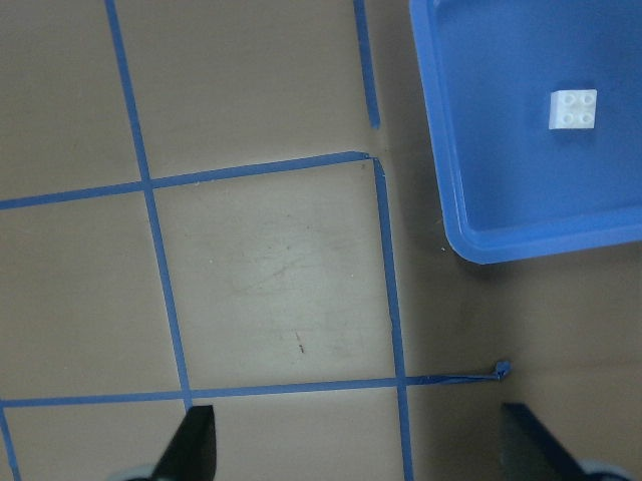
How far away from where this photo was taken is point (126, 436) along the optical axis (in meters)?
0.547

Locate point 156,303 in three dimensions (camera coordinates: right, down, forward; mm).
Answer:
(-183, 67, 510)

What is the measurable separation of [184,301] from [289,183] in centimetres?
17.4

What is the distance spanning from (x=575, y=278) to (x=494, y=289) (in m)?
0.077

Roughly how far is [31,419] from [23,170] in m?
0.298

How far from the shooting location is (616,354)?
463mm

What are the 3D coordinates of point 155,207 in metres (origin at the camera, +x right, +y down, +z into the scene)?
(-0.176, -0.036, 0.490)

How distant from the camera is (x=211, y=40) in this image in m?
0.451

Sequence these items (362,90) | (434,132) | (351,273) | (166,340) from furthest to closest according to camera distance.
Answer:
(166,340) > (351,273) > (362,90) > (434,132)

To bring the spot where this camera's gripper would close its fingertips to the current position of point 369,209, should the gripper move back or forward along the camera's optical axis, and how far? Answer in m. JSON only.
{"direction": "forward", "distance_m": 0.304}

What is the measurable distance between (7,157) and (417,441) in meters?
0.539

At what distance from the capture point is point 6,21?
1.543 feet

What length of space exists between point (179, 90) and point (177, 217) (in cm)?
12.9

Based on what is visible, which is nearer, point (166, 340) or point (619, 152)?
point (619, 152)

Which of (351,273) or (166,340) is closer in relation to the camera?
(351,273)

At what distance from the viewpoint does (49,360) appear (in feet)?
1.771

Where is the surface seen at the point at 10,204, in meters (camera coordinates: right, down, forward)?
(-0.343, -0.041, 0.509)

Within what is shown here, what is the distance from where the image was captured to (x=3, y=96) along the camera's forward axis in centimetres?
48.6

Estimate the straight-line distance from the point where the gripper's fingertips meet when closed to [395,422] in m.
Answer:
0.376

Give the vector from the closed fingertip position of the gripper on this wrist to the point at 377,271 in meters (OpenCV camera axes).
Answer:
(0.043, -0.028, 0.315)

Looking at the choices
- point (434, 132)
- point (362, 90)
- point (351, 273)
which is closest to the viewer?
point (434, 132)

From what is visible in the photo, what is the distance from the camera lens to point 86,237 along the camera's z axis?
506mm

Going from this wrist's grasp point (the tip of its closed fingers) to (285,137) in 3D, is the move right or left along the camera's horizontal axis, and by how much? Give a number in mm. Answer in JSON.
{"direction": "left", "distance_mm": 50}

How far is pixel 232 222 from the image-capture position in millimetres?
484

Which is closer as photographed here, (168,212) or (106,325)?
(168,212)

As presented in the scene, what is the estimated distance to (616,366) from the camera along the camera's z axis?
0.465 meters

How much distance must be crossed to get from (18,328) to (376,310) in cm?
41.2
